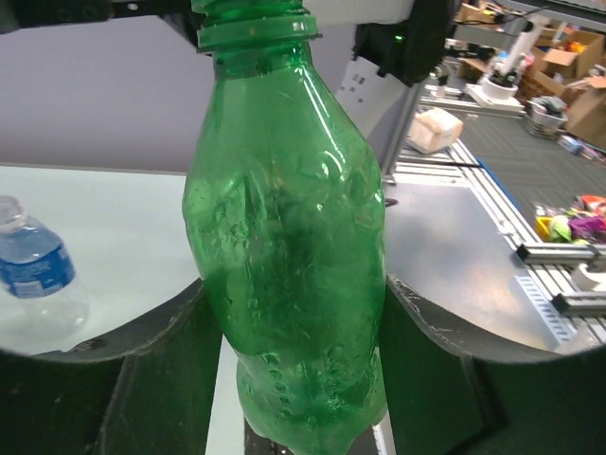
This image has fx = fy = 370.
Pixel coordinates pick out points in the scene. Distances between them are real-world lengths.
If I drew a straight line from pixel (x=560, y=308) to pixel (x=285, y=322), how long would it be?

Approx. 70.8 cm

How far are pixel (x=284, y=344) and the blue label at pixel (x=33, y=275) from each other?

Approx. 38.9 cm

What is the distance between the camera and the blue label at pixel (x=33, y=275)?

Approx. 38.1 cm

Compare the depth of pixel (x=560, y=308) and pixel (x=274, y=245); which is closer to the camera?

Pixel (x=274, y=245)

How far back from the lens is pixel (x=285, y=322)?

Approx. 10.6 cm

